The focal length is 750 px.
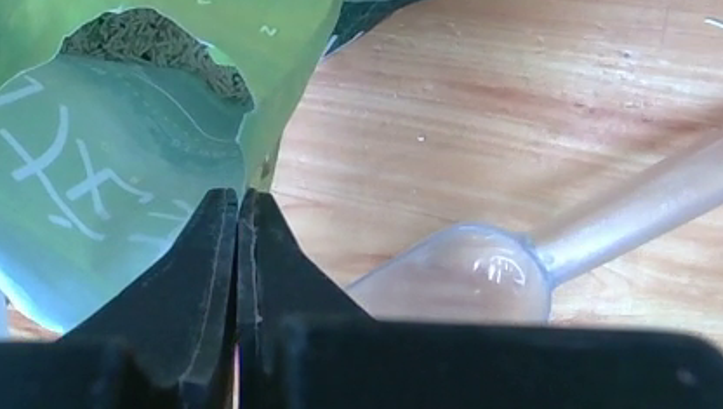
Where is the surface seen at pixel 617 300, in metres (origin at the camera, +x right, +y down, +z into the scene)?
(0.114, 0.042, 0.371)

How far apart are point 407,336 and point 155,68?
0.482 ft

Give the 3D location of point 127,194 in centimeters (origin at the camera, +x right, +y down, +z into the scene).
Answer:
(-4.9, -0.2, 15.2)

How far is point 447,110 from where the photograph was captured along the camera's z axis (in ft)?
1.164

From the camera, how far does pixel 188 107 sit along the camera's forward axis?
0.552ft

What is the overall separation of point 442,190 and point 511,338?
13.18 inches

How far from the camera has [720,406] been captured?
0.120 feet

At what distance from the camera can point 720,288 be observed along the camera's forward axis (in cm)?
35.8

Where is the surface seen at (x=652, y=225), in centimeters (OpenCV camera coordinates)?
(12.5, 0.7, 35.4)

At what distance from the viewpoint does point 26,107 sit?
0.497 feet

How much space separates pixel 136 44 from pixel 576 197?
24.3 cm

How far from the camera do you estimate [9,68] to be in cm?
15.4

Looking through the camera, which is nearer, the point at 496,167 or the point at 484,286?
the point at 496,167

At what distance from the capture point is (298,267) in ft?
0.333

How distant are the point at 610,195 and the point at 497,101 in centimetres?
6.4

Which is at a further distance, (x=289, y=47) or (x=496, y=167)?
(x=496, y=167)

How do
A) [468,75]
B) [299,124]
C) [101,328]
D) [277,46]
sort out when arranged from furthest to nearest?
[299,124] → [468,75] → [277,46] → [101,328]

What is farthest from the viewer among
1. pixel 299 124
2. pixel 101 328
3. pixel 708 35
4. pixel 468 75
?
pixel 299 124

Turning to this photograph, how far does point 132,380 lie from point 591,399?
22mm

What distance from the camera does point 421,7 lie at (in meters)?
0.339

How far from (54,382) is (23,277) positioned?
12.2cm

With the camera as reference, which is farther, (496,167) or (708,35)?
(496,167)

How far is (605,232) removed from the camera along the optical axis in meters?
0.359
